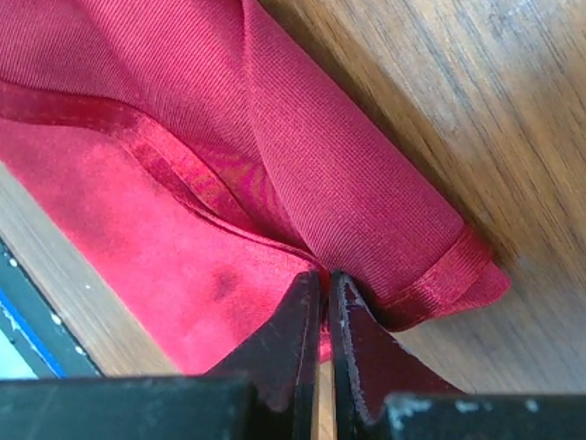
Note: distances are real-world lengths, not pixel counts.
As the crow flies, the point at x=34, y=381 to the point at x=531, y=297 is 0.11 meters.
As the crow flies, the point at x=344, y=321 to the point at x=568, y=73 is 0.06 meters.
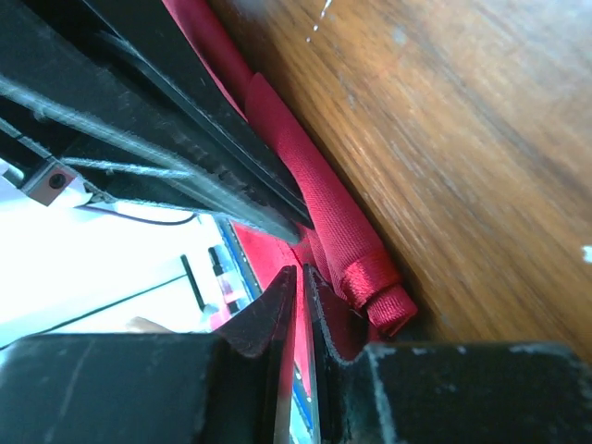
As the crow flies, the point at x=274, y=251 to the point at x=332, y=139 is 0.09 meters.
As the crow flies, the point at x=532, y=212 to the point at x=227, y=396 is 0.04 meters.
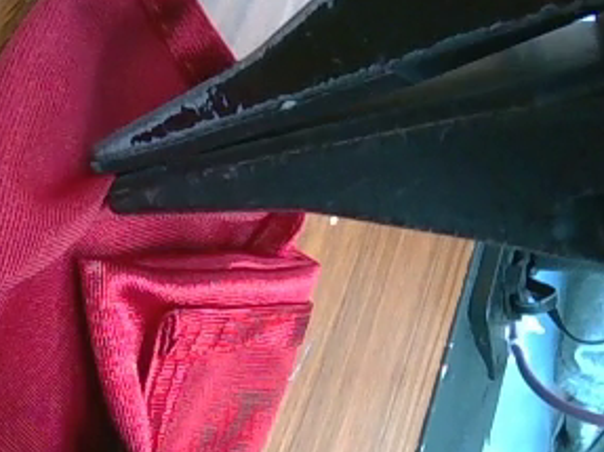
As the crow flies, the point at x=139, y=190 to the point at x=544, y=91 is 0.06 meters.
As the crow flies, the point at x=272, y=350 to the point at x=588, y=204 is 0.10 meters.
